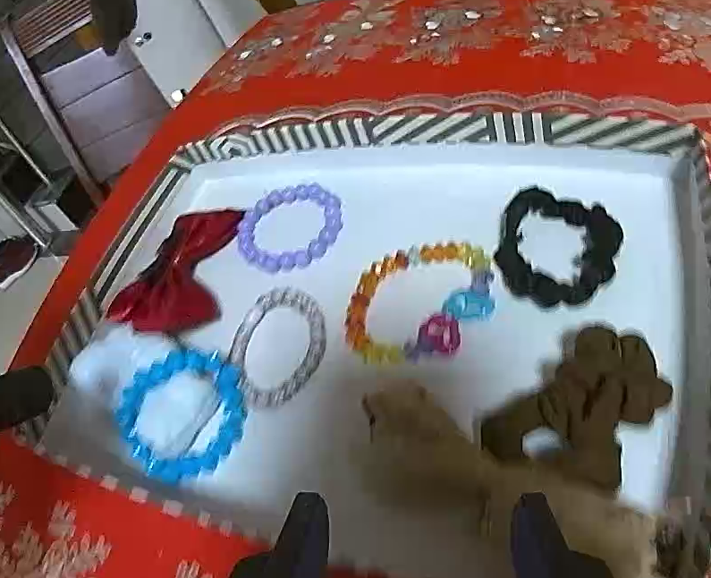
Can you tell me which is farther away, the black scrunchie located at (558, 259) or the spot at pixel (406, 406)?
the black scrunchie located at (558, 259)
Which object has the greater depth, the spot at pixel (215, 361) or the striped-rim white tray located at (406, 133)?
the striped-rim white tray located at (406, 133)
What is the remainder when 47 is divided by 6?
The remainder is 5, because 6 times 7 is 42 and 47 minus 42 is 5.
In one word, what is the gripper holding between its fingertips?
Nothing
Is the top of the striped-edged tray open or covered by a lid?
Open on top
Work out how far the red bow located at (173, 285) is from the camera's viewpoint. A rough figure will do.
29cm
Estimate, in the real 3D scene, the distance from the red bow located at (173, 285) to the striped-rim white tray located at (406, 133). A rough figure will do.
15cm
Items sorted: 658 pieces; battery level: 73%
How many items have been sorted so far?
658 pieces
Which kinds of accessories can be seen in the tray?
Beaded bracelets, scrunchies and bows
